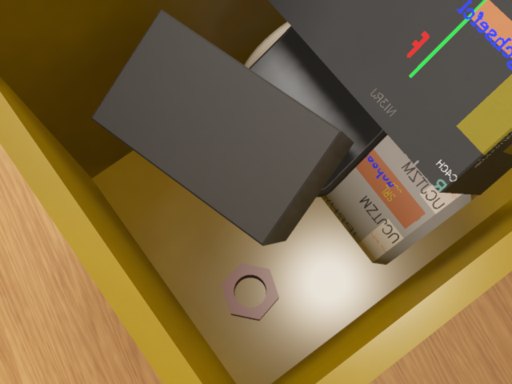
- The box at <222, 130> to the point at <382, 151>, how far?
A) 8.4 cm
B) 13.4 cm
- B
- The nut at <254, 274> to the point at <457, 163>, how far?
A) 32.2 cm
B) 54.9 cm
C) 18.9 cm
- C
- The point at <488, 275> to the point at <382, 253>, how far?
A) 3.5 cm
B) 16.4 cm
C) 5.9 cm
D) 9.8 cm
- B
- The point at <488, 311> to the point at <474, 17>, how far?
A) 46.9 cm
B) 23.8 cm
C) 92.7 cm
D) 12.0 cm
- B
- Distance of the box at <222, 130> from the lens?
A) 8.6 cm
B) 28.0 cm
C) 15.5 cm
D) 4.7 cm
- B
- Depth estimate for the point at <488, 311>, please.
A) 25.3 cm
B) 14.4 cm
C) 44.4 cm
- C
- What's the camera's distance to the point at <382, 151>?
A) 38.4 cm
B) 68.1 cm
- A
